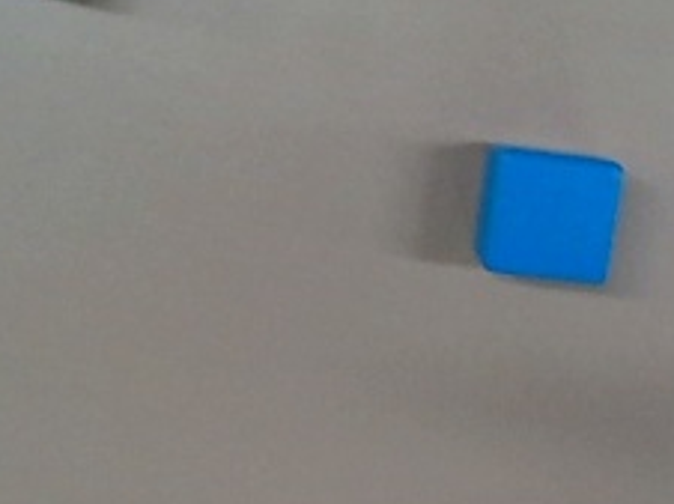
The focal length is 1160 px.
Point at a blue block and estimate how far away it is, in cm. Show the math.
Location: (550, 204)
Edges: (481, 206), (617, 224)
Apparent size = sqrt((617 - 481)^2 + (224 - 206)^2) = 137 px
Actual size ≈ 5.5 cm
Depth = focal length * actual size / apparent size = 1160 * 5.5 / 137 = 46.6 cm
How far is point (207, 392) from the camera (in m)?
0.514
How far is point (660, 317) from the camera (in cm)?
52.0
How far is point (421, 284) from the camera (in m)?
0.509
